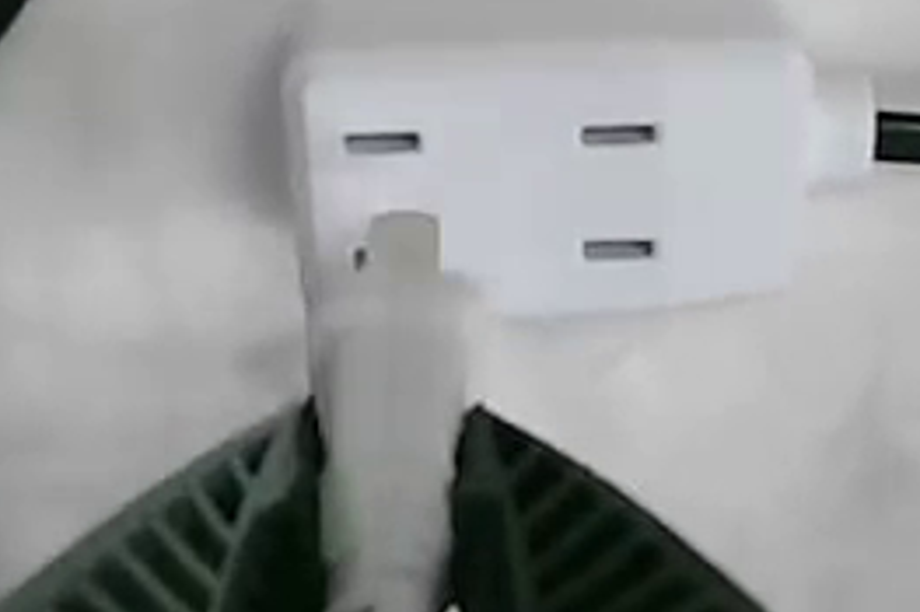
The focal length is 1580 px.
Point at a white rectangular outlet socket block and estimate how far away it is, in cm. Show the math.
Location: (610, 145)
Opposite edges: (292, 160), (868, 131)
Span in the image = sqrt((868 - 292)**2 + (160 - 131)**2) = 577 px
Actual span ~ 5.7 cm
Distance from the camera = focal length * actual span / span in the image = 1580 * 5.7 / 577 = 15.6 cm
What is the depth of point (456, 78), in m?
0.15
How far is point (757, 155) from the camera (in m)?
0.15
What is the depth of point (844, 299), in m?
0.17
